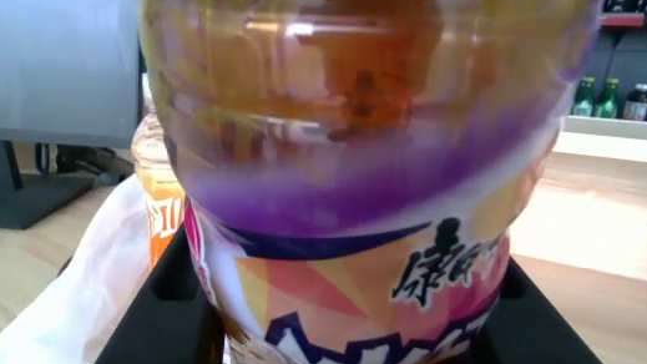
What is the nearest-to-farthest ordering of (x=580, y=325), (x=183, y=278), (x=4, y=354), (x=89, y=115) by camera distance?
(x=183, y=278) → (x=4, y=354) → (x=580, y=325) → (x=89, y=115)

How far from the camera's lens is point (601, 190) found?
492mm

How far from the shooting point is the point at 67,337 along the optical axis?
273 millimetres

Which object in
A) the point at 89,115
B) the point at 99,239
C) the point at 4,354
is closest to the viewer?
the point at 4,354

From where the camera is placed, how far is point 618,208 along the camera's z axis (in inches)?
19.41

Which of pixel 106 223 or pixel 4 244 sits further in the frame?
pixel 4 244

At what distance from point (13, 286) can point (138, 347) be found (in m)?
0.444

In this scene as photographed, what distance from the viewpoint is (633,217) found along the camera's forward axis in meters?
0.491

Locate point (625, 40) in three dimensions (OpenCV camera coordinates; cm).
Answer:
(125.5, -59.0, 179.1)

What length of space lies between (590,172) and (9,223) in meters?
0.723

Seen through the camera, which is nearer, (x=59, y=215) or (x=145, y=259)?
(x=145, y=259)

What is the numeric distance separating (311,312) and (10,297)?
448 millimetres

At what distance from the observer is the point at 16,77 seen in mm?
530

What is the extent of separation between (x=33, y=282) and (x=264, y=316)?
0.456 metres

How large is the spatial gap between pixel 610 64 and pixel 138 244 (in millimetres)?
2090

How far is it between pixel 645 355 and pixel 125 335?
0.470 metres

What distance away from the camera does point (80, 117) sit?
1.755ft

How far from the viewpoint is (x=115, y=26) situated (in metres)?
0.523

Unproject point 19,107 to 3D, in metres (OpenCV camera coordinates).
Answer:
(-0.422, -0.103, 0.534)

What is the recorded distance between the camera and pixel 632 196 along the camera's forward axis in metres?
0.484

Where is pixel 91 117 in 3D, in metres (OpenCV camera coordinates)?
(-0.317, -0.088, 0.535)

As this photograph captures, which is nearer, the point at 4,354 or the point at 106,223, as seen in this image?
the point at 4,354

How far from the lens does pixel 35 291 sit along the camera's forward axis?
39.1 centimetres
